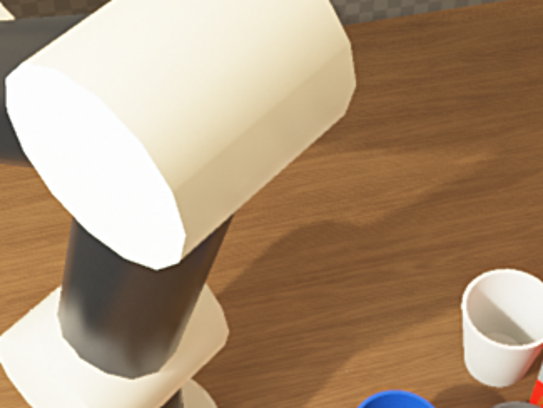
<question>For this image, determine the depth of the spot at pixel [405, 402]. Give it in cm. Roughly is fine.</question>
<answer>~89cm.</answer>
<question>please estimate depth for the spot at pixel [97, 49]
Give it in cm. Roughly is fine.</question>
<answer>~49cm.</answer>
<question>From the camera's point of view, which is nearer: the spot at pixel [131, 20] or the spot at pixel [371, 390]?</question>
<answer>The spot at pixel [131, 20].</answer>
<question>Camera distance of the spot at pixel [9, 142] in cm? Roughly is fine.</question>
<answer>~62cm.</answer>
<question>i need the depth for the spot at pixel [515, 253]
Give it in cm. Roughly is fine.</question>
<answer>~109cm.</answer>
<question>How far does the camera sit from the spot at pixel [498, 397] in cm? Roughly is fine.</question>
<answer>~99cm.</answer>
